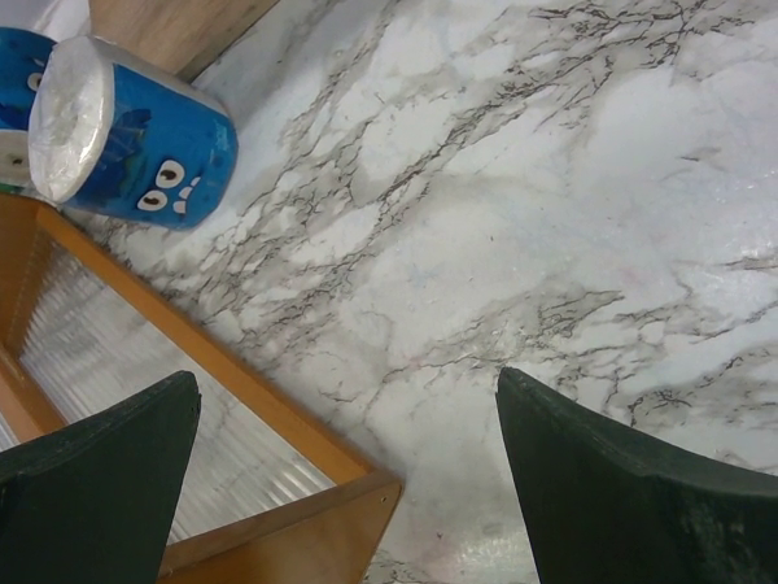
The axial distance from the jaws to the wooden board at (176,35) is 36.8 cm.
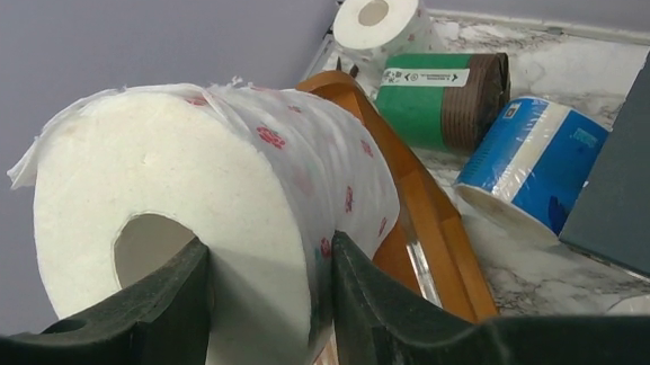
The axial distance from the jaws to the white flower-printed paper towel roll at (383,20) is 40.2 cm.
